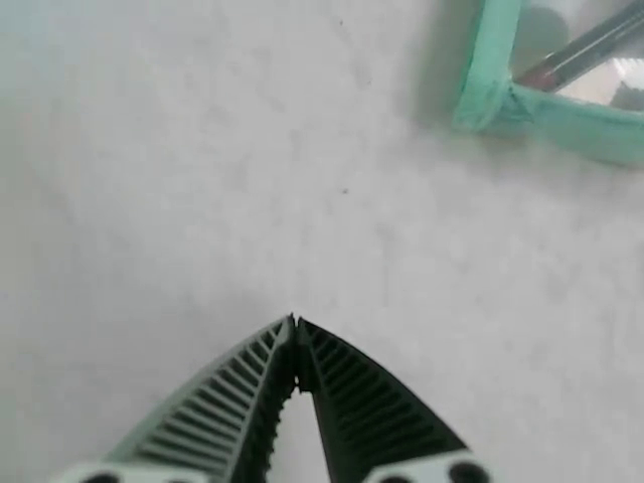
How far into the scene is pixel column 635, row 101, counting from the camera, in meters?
0.165
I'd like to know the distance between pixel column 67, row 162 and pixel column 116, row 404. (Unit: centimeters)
8.9
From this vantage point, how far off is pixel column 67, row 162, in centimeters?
16.9
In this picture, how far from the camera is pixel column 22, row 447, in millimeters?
144
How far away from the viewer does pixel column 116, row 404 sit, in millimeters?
150
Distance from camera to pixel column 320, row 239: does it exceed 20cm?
No
